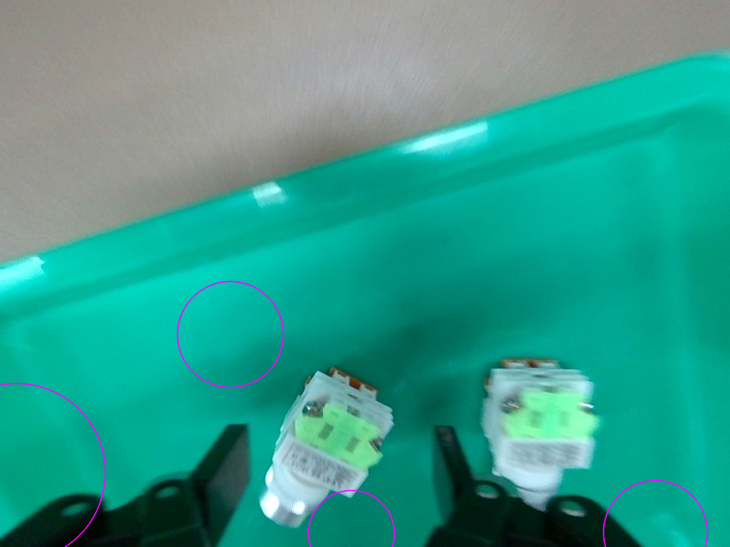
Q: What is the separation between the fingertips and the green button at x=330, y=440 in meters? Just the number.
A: 0.005
